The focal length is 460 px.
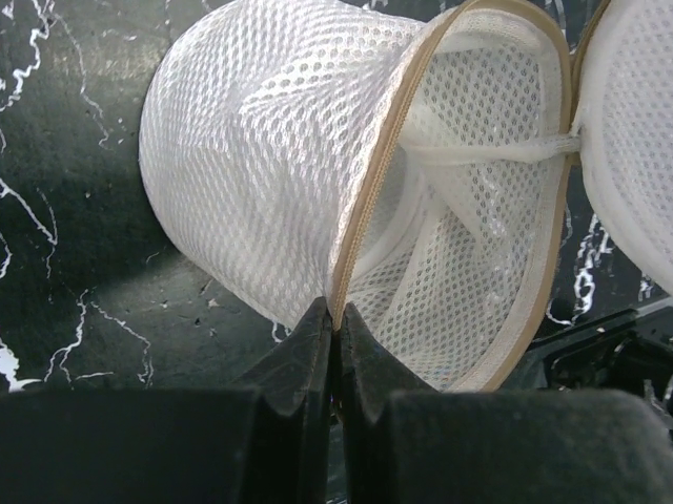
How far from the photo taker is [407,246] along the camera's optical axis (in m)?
0.213

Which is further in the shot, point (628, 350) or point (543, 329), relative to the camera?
point (628, 350)

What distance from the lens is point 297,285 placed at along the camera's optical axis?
144 millimetres

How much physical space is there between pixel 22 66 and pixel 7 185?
0.166 ft

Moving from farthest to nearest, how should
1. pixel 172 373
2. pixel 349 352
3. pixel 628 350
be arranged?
1. pixel 628 350
2. pixel 172 373
3. pixel 349 352

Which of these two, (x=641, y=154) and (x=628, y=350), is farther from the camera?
(x=628, y=350)

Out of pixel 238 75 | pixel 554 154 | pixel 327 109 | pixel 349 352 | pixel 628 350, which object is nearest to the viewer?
pixel 349 352

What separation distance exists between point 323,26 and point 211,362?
0.185 meters

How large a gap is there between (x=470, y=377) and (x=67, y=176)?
20.1cm

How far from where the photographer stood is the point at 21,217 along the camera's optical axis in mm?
202

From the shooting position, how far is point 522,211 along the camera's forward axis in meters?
0.206

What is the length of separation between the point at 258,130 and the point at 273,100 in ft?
0.037

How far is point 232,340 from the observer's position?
0.260 metres

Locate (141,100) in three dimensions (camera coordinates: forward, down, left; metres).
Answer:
(0.213, -0.071, 0.091)

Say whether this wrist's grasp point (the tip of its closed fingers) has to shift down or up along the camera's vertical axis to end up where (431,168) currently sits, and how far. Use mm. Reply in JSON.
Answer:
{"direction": "up", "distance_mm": 57}

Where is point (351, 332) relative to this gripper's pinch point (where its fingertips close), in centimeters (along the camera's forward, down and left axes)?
(-3.8, 0.1, -0.4)

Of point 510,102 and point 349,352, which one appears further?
point 510,102

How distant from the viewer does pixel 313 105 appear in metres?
0.140

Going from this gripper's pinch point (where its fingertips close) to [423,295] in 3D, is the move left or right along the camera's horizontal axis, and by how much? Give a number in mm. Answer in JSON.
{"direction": "right", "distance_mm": 40}

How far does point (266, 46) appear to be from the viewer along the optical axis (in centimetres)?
16.3

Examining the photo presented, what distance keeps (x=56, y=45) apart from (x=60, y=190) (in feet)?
0.203

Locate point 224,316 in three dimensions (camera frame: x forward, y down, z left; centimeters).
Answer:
(25.4, 3.6, 6.2)

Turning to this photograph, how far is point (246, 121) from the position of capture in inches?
6.07

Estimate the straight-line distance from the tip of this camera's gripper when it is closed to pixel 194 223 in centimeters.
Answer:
7.6

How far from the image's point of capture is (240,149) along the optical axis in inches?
6.13

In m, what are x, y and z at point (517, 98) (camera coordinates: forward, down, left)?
(0.183, -0.062, -0.074)

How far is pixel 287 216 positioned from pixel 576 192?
1.013ft
